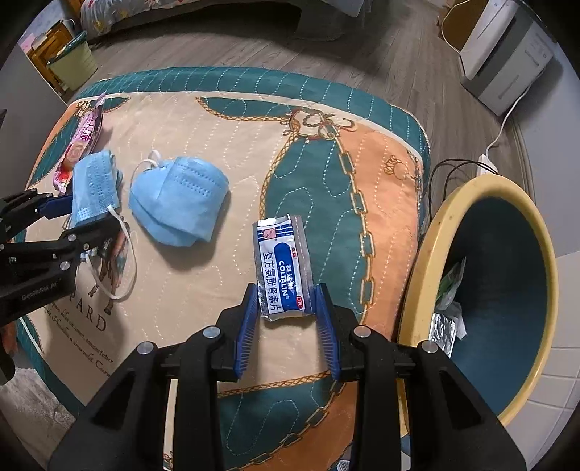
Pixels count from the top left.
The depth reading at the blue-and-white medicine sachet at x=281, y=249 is 12.0cm.
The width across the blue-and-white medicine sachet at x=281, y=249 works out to 3.0cm.
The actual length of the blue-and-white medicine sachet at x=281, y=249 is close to 5.5cm.
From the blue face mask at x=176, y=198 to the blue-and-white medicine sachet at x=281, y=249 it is 6.7cm.
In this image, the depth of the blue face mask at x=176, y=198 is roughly 11.5cm.
